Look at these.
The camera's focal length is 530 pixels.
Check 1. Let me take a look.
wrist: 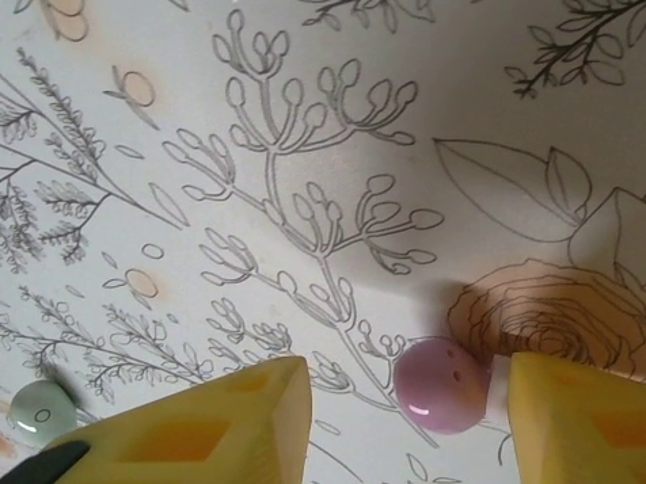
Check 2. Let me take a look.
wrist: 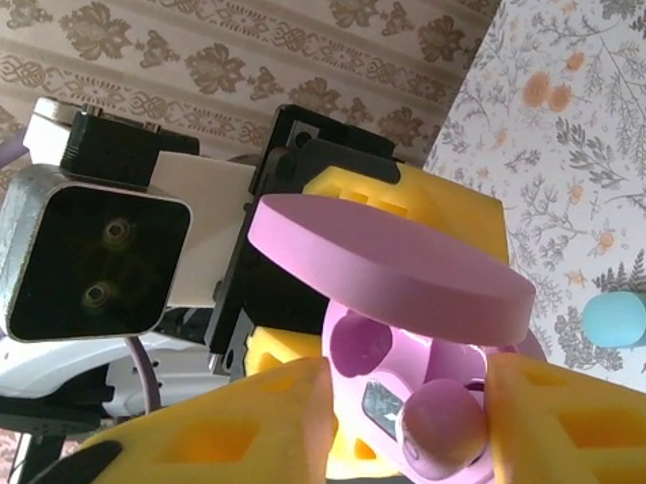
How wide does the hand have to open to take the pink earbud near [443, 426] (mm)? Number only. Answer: 15
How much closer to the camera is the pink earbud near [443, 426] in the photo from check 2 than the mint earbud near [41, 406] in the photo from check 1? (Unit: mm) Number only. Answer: 80
